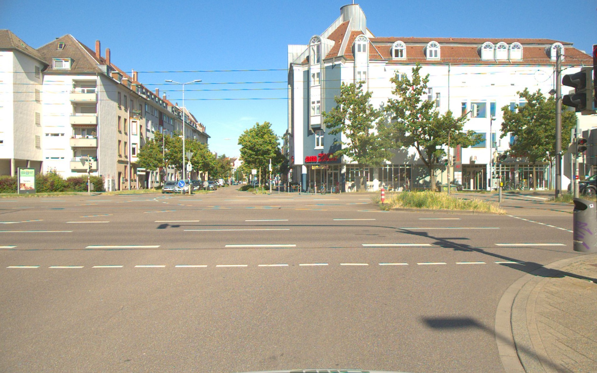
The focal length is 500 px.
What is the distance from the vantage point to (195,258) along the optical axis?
30.6ft

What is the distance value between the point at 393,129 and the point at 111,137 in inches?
1464

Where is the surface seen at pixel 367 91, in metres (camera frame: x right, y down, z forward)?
(7.00, -9.53, 54.84)

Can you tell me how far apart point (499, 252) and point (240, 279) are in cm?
534

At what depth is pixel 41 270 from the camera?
8.08 metres

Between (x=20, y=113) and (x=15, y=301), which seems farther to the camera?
(x=20, y=113)

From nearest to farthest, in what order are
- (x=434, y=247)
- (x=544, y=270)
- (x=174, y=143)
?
(x=544, y=270), (x=434, y=247), (x=174, y=143)

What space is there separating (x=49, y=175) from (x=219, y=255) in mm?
56996

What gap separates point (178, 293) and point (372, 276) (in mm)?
2903

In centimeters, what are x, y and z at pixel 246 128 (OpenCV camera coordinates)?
(-877, -805, 7745)

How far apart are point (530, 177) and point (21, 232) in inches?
2092

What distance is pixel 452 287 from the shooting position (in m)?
6.89

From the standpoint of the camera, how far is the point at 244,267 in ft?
27.5

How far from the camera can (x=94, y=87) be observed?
63.1m

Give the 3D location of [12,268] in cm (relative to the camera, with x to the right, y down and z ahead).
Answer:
(-486, 135, 840)

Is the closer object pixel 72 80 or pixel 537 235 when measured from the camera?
pixel 537 235

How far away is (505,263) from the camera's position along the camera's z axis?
8652 mm

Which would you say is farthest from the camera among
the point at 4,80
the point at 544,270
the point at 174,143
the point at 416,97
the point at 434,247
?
the point at 174,143

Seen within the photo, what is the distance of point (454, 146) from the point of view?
157ft

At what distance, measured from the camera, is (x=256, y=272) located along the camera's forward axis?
7.95 meters

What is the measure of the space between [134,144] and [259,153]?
20.3 metres

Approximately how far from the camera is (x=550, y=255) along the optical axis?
9.57m

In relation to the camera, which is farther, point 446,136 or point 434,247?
point 446,136
